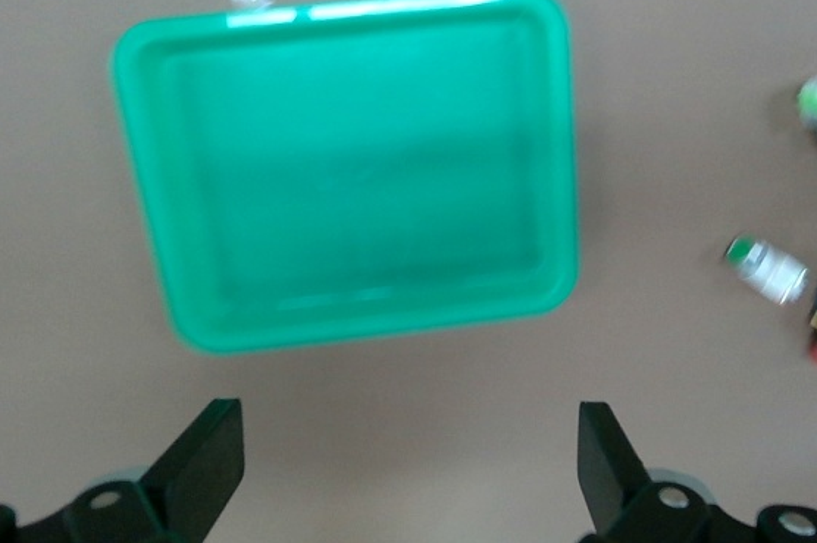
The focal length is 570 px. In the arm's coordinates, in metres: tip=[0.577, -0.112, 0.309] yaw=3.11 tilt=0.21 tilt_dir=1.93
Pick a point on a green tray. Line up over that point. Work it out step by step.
Green tray: at (353, 166)
Where the gripper would land: (404, 168)
Error right in the image ≈ -0.041 m
Error up in the image ≈ 0.004 m
Image right, in the arm's axes = (cos(yaw), sin(yaw)) = (cos(3.11), sin(3.11)) = (-1.000, 0.032)
Image up, in the arm's axes = (-sin(yaw), cos(yaw)) = (-0.032, -1.000)
Move = error right × image right + error up × image up = -0.041 × (-1.000, 0.032) + 0.004 × (-0.032, -1.000) = (0.041, -0.005) m
Goal = tip + move = (0.577, -0.112) + (0.041, -0.005) = (0.618, -0.117) m
Distance to move = √(0.041² + (-0.005)²) = 0.041 m
Lined up already (within 0.02 m)? 0.041 ≥ 0.02, so no
